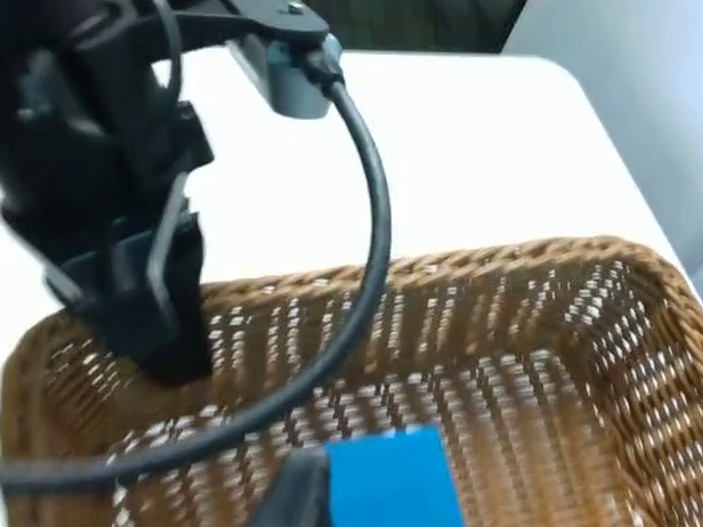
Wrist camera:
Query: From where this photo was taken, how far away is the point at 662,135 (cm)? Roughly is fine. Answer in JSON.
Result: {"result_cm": 78}
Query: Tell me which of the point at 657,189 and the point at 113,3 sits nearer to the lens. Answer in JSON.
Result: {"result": "point at 113,3"}
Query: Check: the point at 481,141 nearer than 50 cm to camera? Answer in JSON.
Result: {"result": false}
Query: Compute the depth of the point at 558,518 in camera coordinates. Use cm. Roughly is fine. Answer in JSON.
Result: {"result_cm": 45}
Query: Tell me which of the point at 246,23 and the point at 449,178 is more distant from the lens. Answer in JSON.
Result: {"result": "point at 449,178"}
